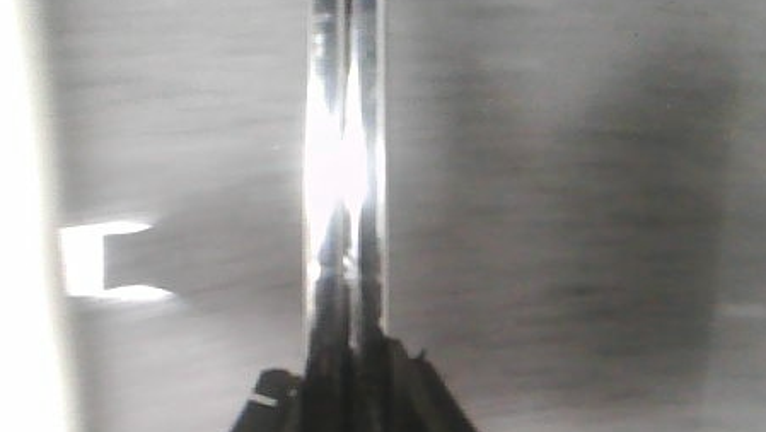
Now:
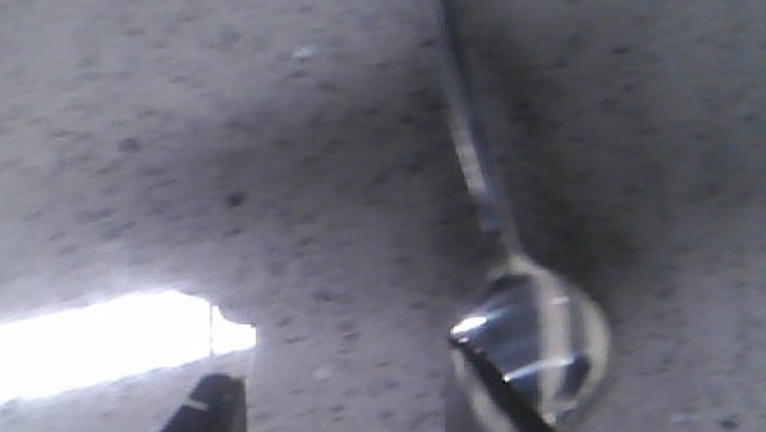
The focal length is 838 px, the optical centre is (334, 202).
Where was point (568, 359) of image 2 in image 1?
out of view
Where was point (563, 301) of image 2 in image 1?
out of view
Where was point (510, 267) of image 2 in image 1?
out of view
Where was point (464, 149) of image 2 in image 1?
out of view
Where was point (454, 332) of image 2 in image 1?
out of view
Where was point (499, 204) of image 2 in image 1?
out of view
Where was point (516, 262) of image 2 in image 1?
out of view
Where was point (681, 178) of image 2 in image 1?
out of view
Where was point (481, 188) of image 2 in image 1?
out of view
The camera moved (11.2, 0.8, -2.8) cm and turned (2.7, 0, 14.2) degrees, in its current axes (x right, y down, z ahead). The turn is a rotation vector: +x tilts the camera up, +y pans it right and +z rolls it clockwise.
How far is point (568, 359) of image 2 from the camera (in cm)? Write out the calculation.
In image 1: out of view, so can't triangulate
Depth by eye ≈ 19.5 cm
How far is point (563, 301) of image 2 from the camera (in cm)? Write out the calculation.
In image 1: out of view, so can't triangulate
Depth by eye ≈ 19.1 cm
